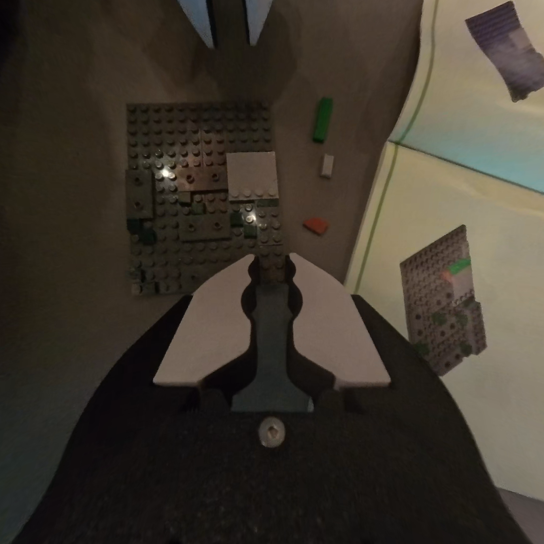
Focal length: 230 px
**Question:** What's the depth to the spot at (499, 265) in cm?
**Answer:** ~15.6 centimetres

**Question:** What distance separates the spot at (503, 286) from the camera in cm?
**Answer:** ~15.5 centimetres

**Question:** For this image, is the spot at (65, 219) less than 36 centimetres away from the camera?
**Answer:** yes

